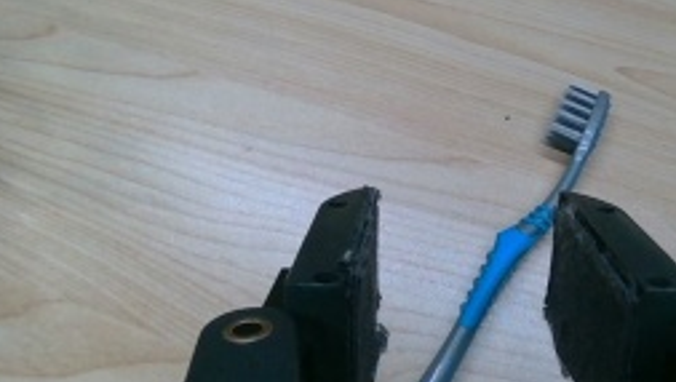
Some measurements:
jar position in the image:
Not in this picture.
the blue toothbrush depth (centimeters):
17
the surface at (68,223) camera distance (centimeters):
21
